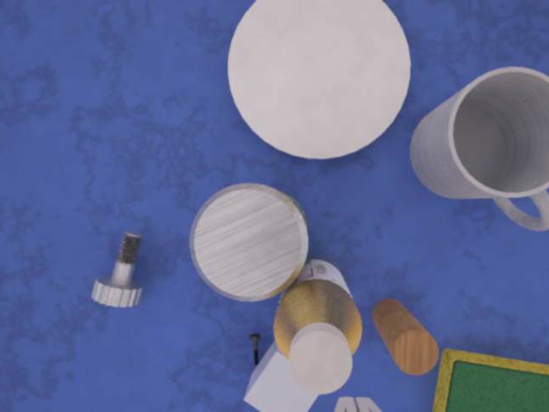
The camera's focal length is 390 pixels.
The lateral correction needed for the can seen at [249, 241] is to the left.
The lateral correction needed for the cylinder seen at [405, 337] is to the right.
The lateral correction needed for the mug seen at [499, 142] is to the right.
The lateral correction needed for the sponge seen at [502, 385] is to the right.
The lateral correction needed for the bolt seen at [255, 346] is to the left.
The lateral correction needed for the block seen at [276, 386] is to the left.
